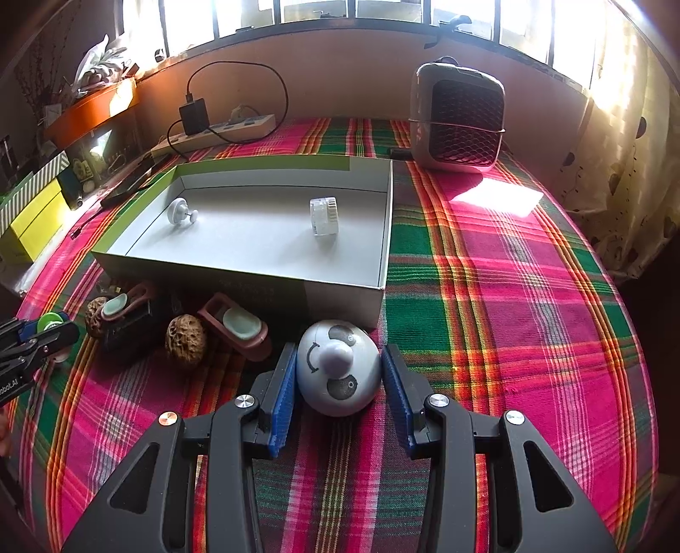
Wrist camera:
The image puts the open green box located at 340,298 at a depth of 12.9 centimetres.
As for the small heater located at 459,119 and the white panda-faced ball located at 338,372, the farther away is the small heater.
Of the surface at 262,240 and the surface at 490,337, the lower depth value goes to the surface at 490,337.
